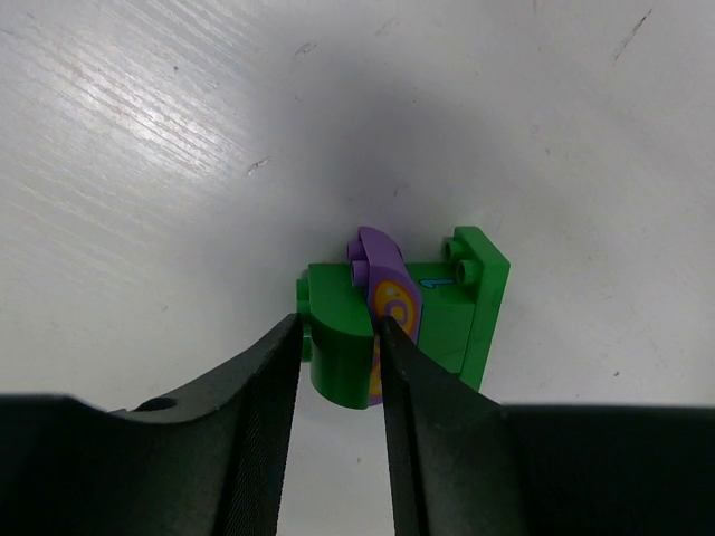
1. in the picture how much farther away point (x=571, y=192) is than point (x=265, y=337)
Around 1.9 inches
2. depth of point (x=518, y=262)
Around 7.2 inches
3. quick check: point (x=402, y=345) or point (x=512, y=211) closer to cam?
Point (x=402, y=345)
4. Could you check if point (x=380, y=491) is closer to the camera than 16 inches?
Yes
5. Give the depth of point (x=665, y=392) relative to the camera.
Around 9.3 inches
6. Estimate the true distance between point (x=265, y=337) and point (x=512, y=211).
Around 4.3 inches
